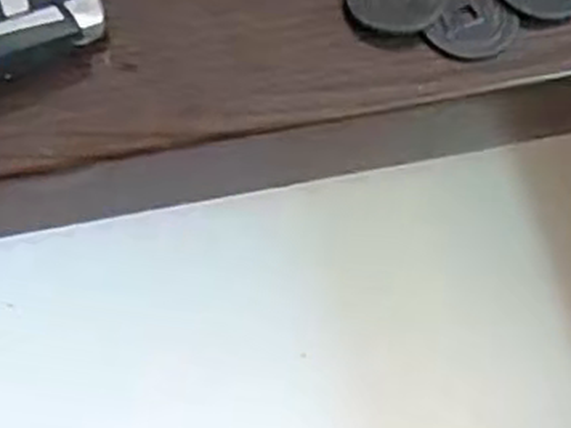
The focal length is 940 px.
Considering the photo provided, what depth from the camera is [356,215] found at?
396 mm

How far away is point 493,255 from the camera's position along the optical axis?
395 mm

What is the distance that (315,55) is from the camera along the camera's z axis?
0.246 meters

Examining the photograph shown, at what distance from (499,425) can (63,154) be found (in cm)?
21.6

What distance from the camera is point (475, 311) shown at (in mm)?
384

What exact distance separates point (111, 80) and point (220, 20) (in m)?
0.034

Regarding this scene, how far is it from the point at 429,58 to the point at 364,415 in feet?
0.576

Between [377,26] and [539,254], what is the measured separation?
0.184 meters

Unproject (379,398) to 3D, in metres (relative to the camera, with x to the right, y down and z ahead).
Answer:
(0.037, 0.073, 0.376)

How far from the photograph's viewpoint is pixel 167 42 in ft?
0.809

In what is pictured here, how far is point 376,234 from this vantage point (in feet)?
1.295

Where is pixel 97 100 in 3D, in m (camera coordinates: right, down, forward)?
(-0.049, -0.030, 0.241)

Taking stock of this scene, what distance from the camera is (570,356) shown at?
0.380 m

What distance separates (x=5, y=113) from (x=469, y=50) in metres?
0.121

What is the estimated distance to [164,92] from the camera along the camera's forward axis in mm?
243

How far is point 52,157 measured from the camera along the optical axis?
234mm

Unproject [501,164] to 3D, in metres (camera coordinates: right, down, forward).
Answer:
(0.092, -0.021, 0.407)

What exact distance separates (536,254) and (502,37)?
169mm
